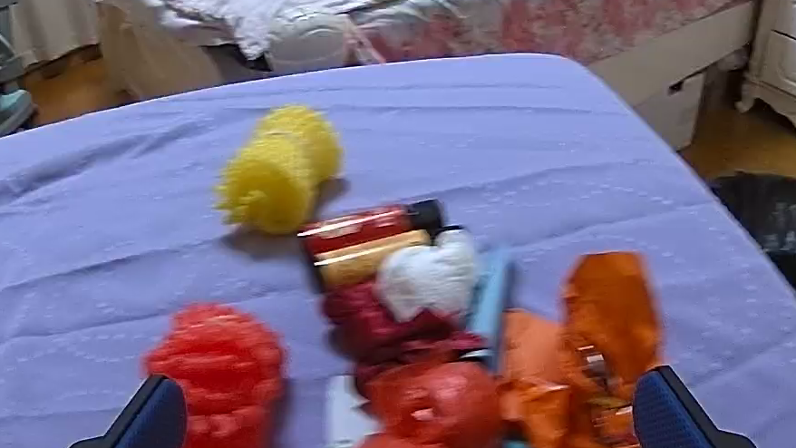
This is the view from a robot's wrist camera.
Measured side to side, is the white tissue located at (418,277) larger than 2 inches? no
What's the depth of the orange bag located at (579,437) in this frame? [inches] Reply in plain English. In camera coordinates, the orange bag located at (579,437) has a depth of 6.3 inches.
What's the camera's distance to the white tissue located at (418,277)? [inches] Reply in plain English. The white tissue located at (418,277) sits 8.2 inches from the camera.
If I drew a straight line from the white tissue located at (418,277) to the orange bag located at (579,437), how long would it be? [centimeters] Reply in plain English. The straight-line distance between the white tissue located at (418,277) and the orange bag located at (579,437) is 8.4 centimeters.
